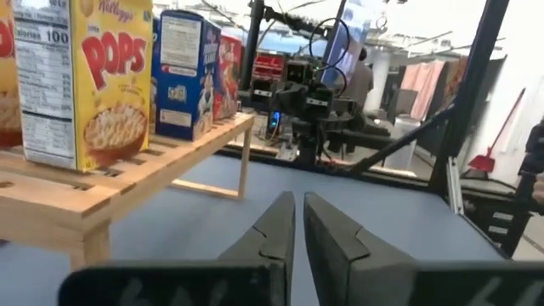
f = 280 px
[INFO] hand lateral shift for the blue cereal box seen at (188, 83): 4 inches to the left
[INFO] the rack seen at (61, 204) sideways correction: 5 inches to the left
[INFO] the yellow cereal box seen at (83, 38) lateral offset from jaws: 5 inches to the left
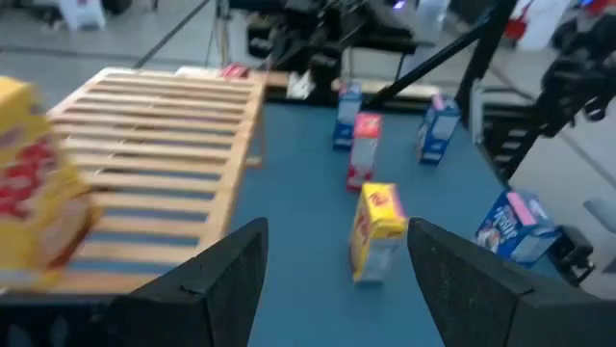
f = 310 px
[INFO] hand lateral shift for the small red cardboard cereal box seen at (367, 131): 3 inches to the right
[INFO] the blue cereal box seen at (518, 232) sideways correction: 10 inches to the right
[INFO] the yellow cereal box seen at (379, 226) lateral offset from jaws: 3 inches to the right
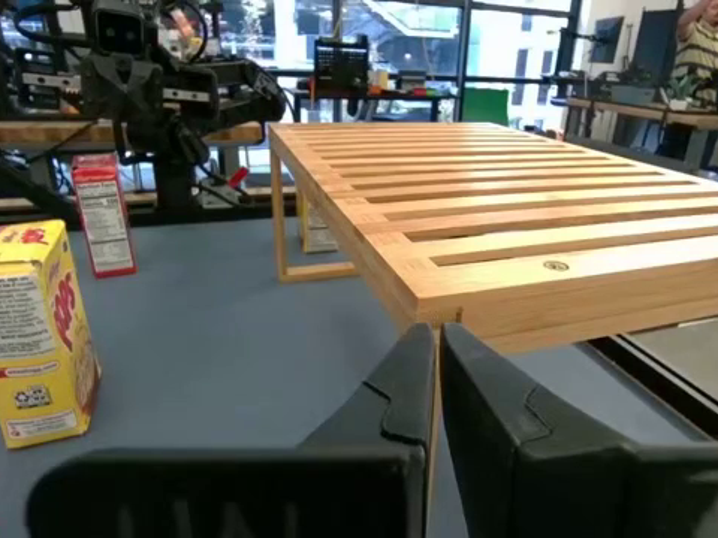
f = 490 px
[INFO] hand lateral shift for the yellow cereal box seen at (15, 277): 9 inches to the left
